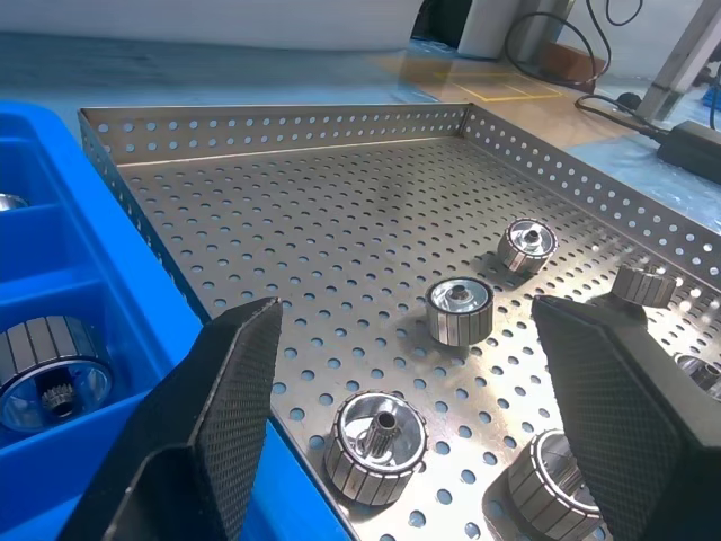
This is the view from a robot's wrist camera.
(1) Which is at a greater distance from the camera, pixel <39, 420> or pixel <460, 415>?
Solution: Pixel <460, 415>.
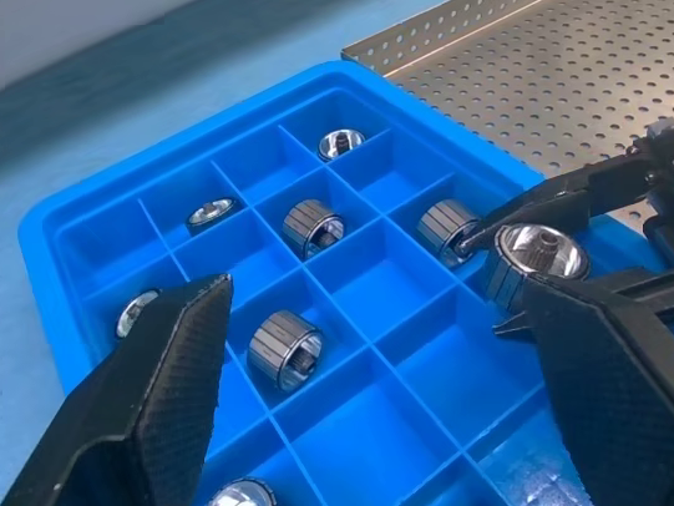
(2) Which is at a greater distance from the camera, pixel <295, 388> or pixel <470, 25>?
Solution: Pixel <470, 25>.
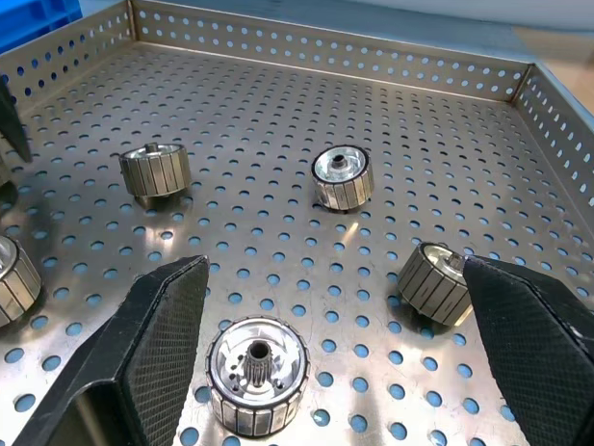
(3) Which is at a greater distance from the camera, pixel <24, 264> or pixel <563, 410>?
Solution: Pixel <24, 264>.
